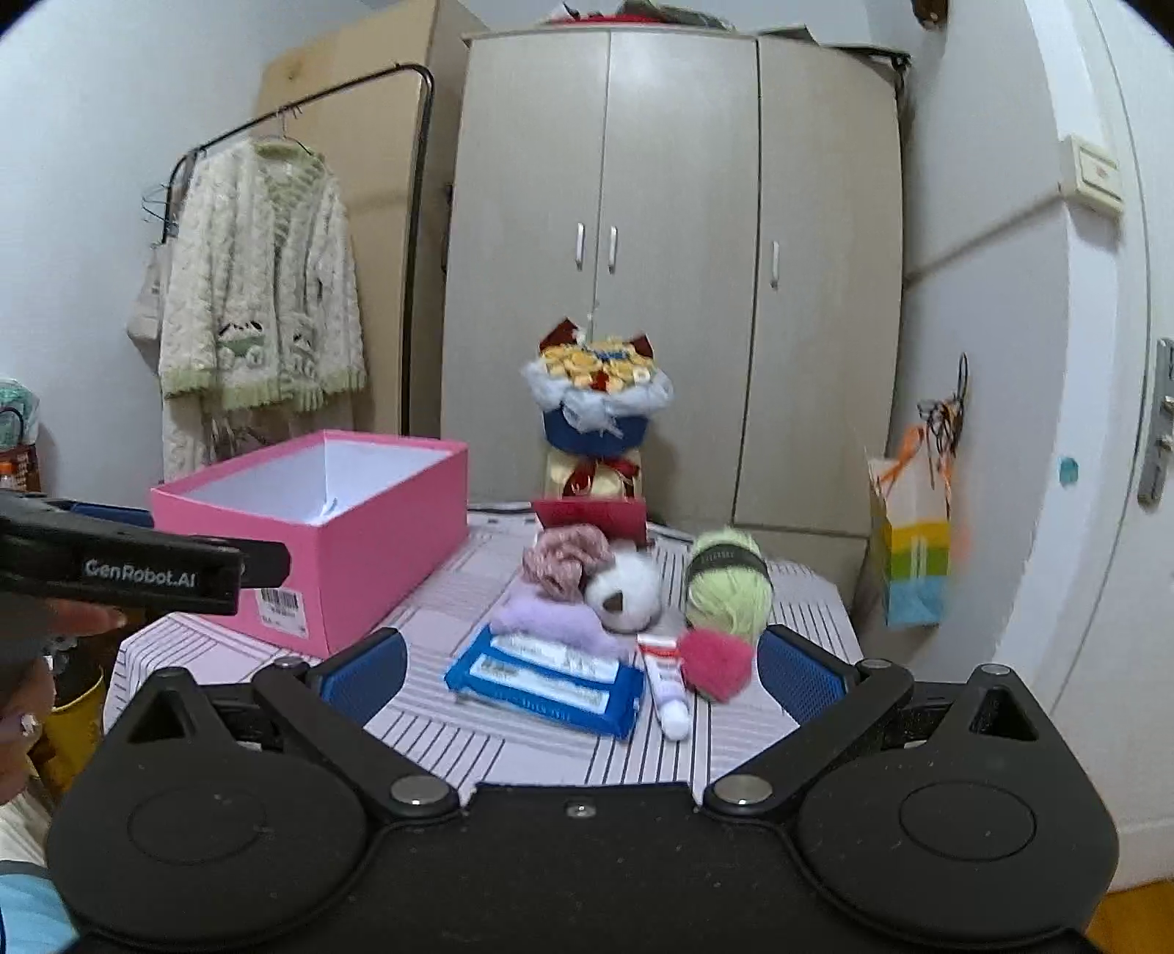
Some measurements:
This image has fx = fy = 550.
If the arm was aimed at the soft blue-and-white pack but stopped at the green yarn ball, on which side of its target did it miss, right or left?
Right.

Drawing a vertical divider line midway between the green yarn ball and the soft blue-and-white pack, which side of it is the soft blue-and-white pack on, left or right?
Left.

If the image were rotated a full 360 degrees, which side would the pink box at x=368, y=511 be on, right or left?
Left.

